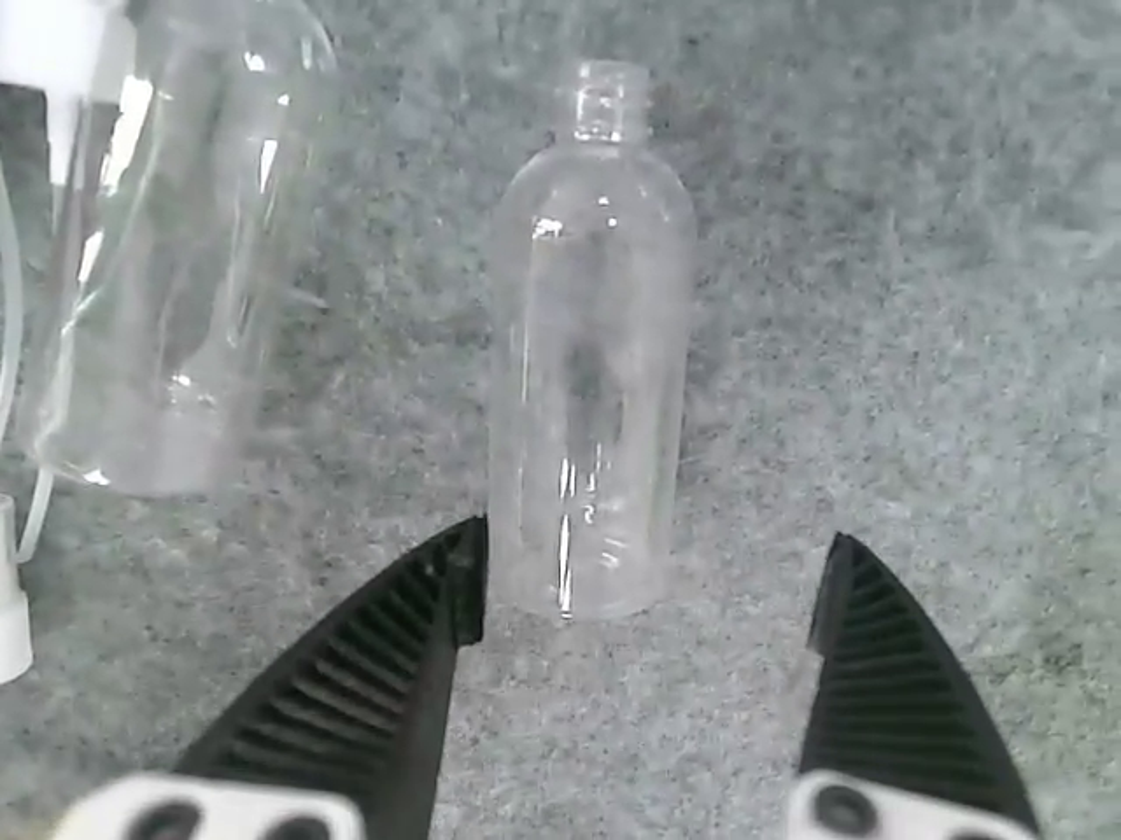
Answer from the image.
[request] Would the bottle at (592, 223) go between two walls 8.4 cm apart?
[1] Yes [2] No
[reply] [1]
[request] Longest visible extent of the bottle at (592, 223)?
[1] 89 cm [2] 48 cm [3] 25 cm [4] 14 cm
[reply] [4]
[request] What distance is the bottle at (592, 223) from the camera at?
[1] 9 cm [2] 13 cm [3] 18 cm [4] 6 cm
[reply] [3]
